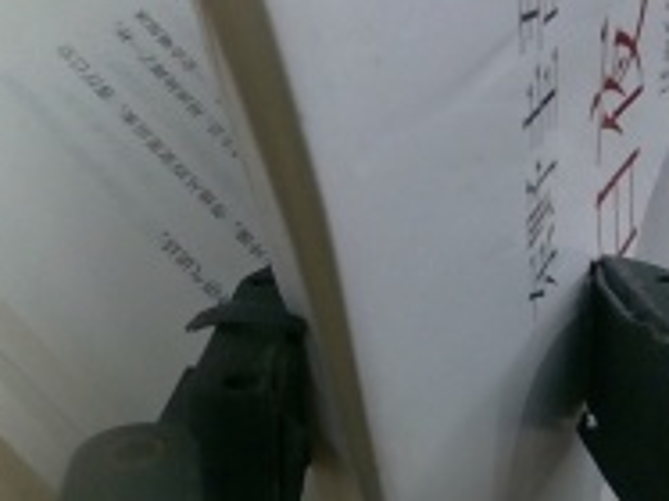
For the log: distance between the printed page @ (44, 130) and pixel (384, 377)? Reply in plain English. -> roughly 0.111 m
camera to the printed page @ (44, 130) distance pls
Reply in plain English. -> I'd estimate 0.157 m.
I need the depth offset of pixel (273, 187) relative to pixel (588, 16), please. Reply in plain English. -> About -0.022 m.
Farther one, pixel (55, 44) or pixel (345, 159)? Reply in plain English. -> Pixel (55, 44) is more distant.
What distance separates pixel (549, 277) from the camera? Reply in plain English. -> Roughly 0.088 m from the viewpoint.
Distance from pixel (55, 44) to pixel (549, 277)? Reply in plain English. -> Roughly 0.121 m in a straight line.
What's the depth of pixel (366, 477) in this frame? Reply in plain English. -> Pixel (366, 477) sits about 0.076 m away.
